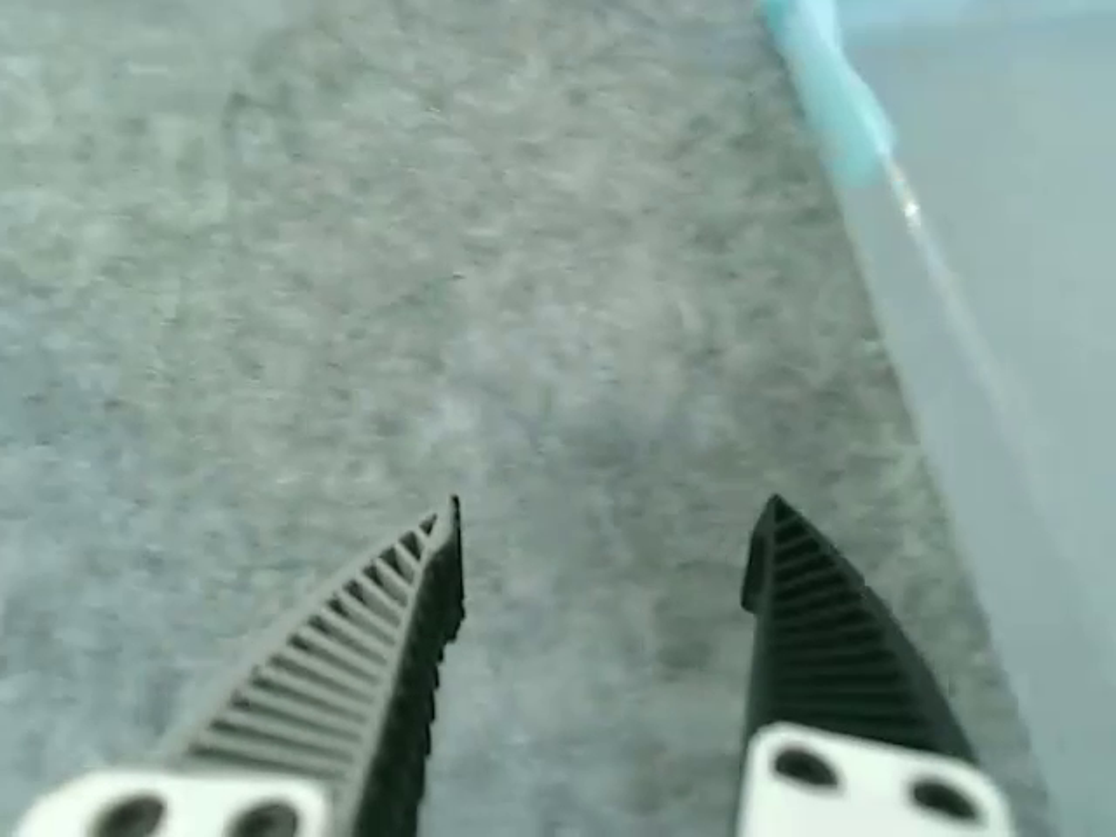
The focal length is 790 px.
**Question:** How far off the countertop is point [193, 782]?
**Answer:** ~11.0 centimetres

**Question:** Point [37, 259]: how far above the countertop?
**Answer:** ~0.0 centimetres

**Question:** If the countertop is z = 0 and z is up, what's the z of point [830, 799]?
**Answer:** ~11.2 centimetres

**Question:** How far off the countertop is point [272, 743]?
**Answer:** ~10.1 centimetres

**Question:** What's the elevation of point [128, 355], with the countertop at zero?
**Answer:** ~0.0 centimetres

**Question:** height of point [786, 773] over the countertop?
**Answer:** ~10.8 centimetres

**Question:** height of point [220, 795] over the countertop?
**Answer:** ~11.1 centimetres

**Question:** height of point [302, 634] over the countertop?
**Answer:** ~8.8 centimetres

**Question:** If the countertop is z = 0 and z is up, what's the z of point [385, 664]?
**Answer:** ~9.1 centimetres

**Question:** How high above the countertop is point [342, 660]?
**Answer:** ~9.1 centimetres

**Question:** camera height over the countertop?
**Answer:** ~18.8 centimetres

